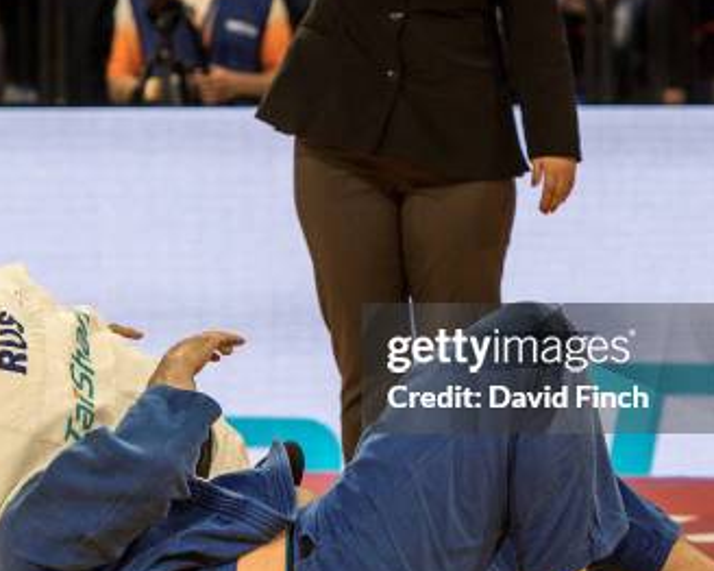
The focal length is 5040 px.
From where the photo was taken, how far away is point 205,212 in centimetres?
1483

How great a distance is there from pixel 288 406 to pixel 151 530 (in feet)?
21.2

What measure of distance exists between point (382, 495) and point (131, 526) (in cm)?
40

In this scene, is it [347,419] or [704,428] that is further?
[704,428]

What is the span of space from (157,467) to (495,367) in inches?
21.5

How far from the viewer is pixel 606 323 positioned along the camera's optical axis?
1210cm

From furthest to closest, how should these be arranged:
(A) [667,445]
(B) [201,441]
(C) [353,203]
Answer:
(A) [667,445], (C) [353,203], (B) [201,441]

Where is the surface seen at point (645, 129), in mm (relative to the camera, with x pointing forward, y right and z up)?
(14535, 830, 448)

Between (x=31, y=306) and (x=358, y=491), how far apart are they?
2.93ft

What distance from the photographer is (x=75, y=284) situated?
1484cm

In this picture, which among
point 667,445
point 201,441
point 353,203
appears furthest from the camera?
point 667,445

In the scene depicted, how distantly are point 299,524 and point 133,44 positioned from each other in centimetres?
790

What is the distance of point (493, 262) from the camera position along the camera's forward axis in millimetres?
9848

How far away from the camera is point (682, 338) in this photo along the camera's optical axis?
13851mm

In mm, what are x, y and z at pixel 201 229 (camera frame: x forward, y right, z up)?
(14826, -458, 163)

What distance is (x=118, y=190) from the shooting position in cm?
1493

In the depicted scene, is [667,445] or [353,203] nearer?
[353,203]

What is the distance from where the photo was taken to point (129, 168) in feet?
49.0

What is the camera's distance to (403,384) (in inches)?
320

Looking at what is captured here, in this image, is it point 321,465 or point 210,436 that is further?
point 321,465

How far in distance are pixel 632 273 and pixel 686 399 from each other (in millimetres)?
658

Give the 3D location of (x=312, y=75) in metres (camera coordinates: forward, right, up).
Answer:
(9.87, -0.09, 0.41)

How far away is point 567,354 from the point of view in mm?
7995
